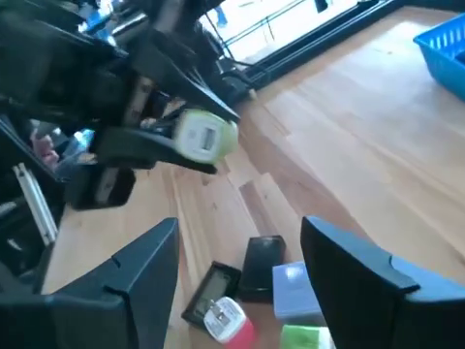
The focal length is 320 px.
[request] What's the distance from my viewpoint to the white block at pixel (292, 285)? Reply in plain English.
[reply] The camera is 251 millimetres from the white block at pixel (292, 285).
[request] What lateral and vertical jog brings the TCP onto the line toward the white block at pixel (292, 285)? Reply in plain English.
[reply] That's 49 millimetres to the right and 116 millimetres down.
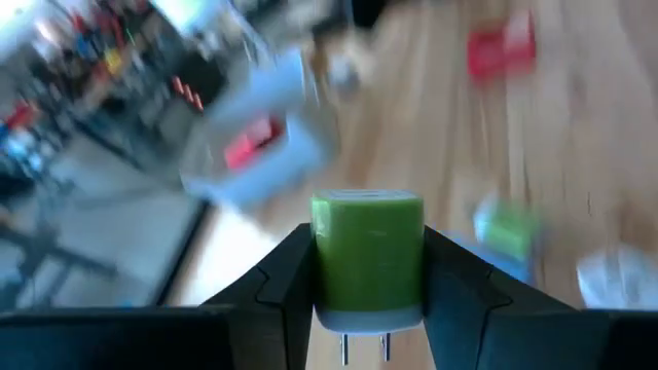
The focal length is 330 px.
[request] What's the distance from my viewpoint to the green plug block at pixel (368, 256)? Reply in plain English.
[reply] The camera is 83 millimetres from the green plug block at pixel (368, 256).
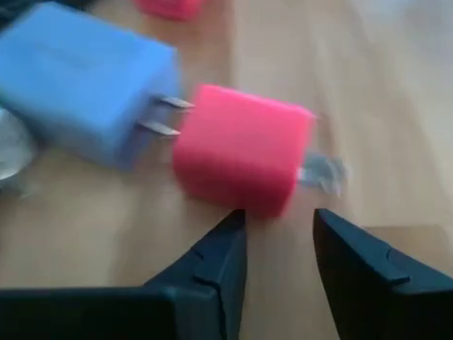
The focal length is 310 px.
[request] What's the distance from my viewpoint to the lavender-blue plug block at pixel (77, 85)? Reply in plain English.
[reply] The camera is 107 millimetres from the lavender-blue plug block at pixel (77, 85).
